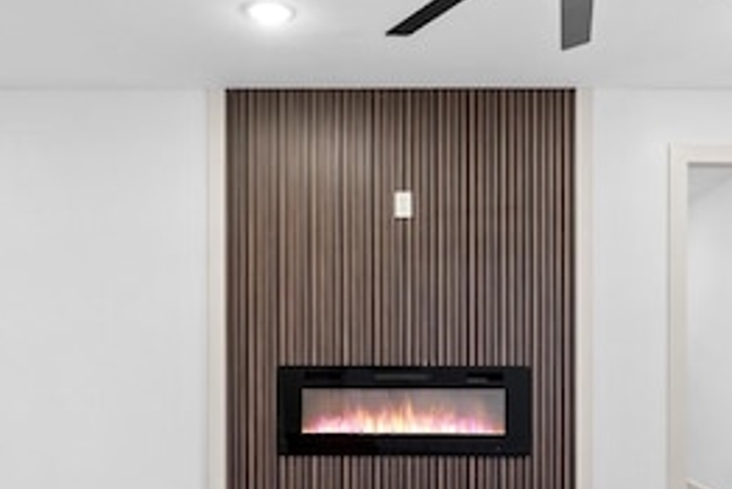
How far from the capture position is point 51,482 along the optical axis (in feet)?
13.0

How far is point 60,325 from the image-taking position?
4.10 m

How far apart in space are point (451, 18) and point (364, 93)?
2.99ft

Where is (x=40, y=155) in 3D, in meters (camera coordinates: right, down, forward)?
(-1.64, -0.42, 4.25)

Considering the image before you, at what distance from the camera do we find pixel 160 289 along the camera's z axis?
4.08 m

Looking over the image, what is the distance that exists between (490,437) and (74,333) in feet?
7.15

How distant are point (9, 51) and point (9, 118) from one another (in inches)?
22.5

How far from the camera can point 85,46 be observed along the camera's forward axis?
3714 mm

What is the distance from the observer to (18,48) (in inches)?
149

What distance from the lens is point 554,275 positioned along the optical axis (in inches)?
154

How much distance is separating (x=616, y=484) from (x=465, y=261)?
1364 mm

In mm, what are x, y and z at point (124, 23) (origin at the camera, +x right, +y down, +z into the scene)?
(-970, -869, 3469)

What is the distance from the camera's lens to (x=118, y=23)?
347cm

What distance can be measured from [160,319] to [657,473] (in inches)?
104

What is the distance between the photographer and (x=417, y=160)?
159 inches

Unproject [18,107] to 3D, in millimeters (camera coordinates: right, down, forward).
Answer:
(-1747, -654, 4292)

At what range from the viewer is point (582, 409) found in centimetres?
376

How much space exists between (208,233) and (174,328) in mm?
512
